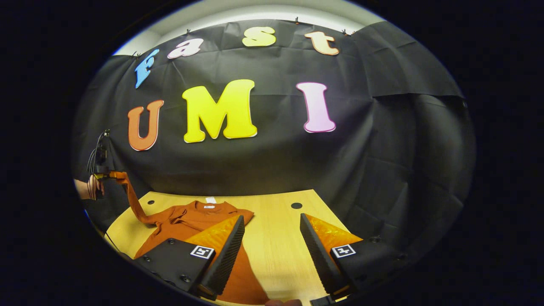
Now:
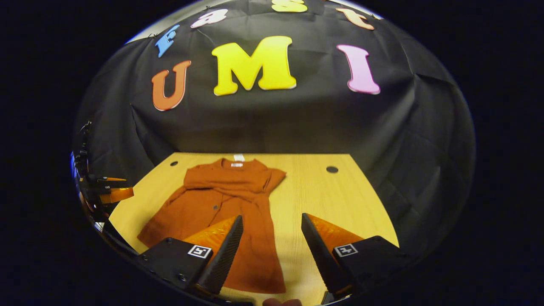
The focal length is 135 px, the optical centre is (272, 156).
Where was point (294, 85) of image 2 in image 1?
[255, 133]
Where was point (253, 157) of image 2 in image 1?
[223, 199]
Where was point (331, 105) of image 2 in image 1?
[290, 148]
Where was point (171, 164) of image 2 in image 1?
[148, 202]
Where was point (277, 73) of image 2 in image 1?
[240, 122]
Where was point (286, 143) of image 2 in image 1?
[251, 186]
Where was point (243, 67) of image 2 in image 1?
[209, 114]
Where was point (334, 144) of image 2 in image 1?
[296, 182]
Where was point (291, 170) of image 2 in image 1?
[259, 210]
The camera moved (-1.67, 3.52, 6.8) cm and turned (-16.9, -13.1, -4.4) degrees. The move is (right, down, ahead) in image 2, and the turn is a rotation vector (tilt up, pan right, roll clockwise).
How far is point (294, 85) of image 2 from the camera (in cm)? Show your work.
Match in image 1: (255, 133)
Lens distortion: too large to triangulate
Depth ≈ 47.2 cm
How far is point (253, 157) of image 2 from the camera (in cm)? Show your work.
Match in image 1: (223, 199)
Lens distortion: too large to triangulate
Depth ≈ 68.4 cm
